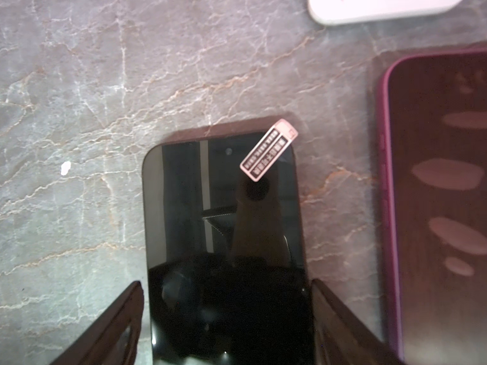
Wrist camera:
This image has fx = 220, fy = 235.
How far must I push the gripper forward so the fingertips line up with the black phone seen at [218, 234] in cm? Leave out the unit.
1.3

Right or left: which way to slide the gripper toward the purple-cased phone seen at [464, 202]?
right

How far does the TCP still need to travel forward to reach the level of the purple-cased phone seen at [464, 202] in cm? Leave out the unit.
0.7

how much up/down does the arm need to go, in the end effector's frame, to face the purple-cased phone seen at [464, 202] straight on
In cm, please. Leave out the unit. Count down as positive.
-4.0

How far above or below the gripper's pointing line does the black phone seen at [218, 234] sit in the in-hand camera in cm? Leave out the unit. Use signs: + is down.
-2.0

